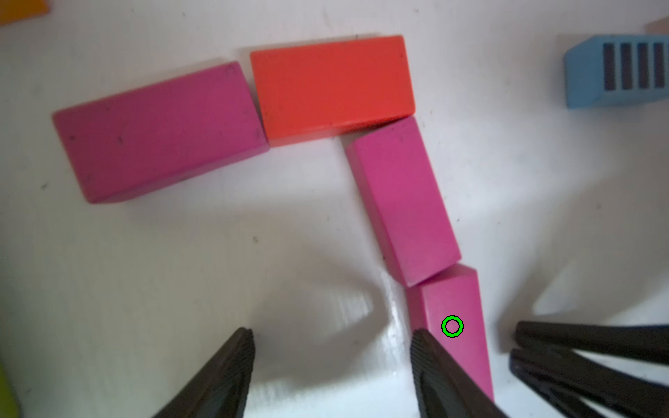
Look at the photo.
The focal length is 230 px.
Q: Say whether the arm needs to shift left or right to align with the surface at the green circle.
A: right
